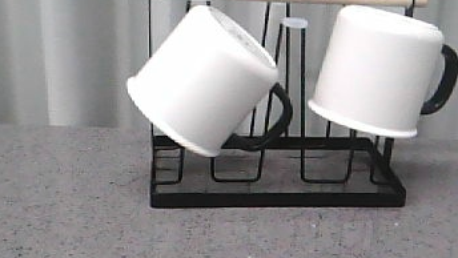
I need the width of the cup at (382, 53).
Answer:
0.090 m
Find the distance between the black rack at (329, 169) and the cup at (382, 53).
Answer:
0.175 m
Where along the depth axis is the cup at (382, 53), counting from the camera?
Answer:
0.485 m
